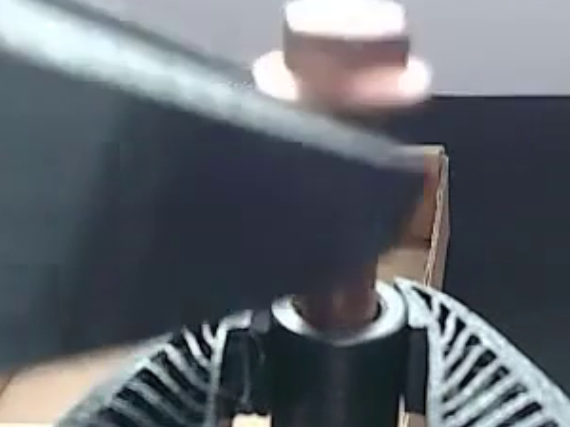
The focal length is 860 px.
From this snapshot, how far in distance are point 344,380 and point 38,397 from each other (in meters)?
0.225

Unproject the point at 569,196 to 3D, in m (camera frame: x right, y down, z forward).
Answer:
(0.128, -0.007, 0.380)

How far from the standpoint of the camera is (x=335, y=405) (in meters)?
0.118

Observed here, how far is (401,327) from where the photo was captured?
11.8cm

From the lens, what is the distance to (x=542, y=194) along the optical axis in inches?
15.15

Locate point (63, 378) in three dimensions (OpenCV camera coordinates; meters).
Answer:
(-0.079, 0.059, 0.322)

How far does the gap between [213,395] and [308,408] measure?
0.021 metres

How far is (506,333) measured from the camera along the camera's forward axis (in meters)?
0.314

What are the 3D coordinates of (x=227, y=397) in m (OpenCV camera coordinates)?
(-0.007, 0.022, 0.107)

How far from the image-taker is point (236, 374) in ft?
0.367

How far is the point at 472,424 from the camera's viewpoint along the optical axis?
98 mm

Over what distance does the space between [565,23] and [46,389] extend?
0.305 metres

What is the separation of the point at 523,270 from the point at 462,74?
0.531ft

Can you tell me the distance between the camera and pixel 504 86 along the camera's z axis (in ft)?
1.528

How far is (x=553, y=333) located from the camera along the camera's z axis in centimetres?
31.0

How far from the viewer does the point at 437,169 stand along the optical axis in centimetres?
34.7
